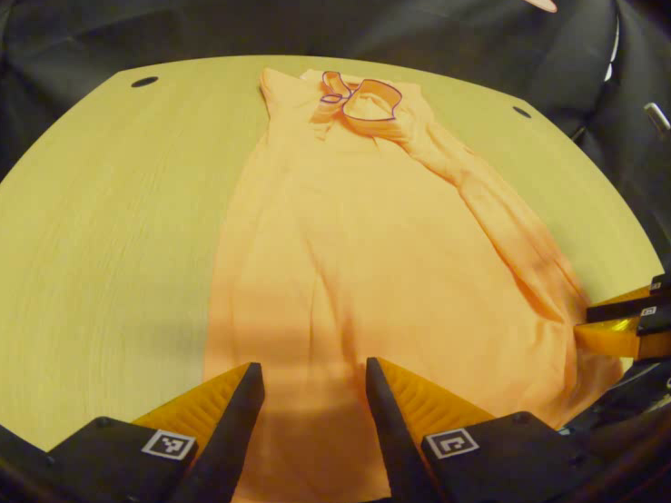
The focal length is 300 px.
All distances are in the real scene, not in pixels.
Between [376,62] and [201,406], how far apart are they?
2.527 ft

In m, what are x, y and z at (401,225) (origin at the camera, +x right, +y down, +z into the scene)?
(0.055, -0.024, 0.235)

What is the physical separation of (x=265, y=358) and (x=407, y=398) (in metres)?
0.090

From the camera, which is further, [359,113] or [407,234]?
[359,113]

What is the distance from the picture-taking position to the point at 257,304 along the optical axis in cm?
18.0

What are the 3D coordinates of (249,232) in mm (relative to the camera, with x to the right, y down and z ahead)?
(-65, -16, 212)

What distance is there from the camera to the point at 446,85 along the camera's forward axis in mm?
535

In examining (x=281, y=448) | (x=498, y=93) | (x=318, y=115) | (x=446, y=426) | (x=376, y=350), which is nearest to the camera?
(x=446, y=426)

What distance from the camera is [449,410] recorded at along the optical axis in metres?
0.092

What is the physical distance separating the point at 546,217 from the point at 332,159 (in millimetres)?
267

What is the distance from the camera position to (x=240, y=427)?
0.297 feet

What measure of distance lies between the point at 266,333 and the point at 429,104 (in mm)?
482

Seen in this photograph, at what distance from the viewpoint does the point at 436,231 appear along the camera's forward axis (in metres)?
0.238

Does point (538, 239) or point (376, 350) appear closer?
point (376, 350)

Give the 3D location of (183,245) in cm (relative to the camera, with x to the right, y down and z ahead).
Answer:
(-11.5, -0.4, 19.9)

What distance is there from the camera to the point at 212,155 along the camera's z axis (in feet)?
0.877

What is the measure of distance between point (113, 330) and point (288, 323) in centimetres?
12.3

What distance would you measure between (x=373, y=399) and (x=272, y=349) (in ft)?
0.243

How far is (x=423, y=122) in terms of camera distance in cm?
37.0

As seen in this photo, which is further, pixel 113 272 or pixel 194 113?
pixel 194 113

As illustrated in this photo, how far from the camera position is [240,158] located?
0.881 feet

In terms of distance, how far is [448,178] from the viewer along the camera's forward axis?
0.939 feet

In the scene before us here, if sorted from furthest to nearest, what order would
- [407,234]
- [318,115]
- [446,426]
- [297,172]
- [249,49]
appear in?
1. [249,49]
2. [318,115]
3. [297,172]
4. [407,234]
5. [446,426]
